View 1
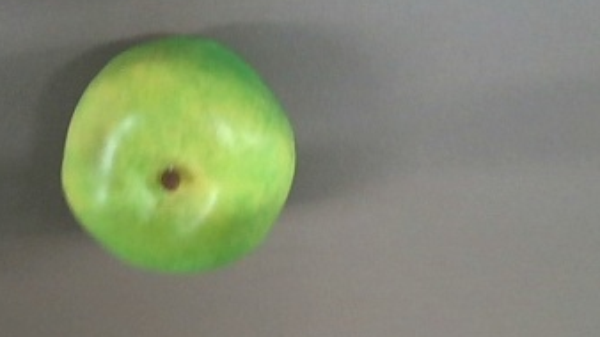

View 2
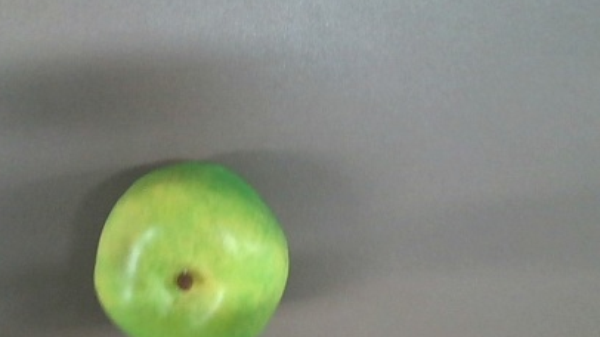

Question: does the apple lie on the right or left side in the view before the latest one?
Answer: left

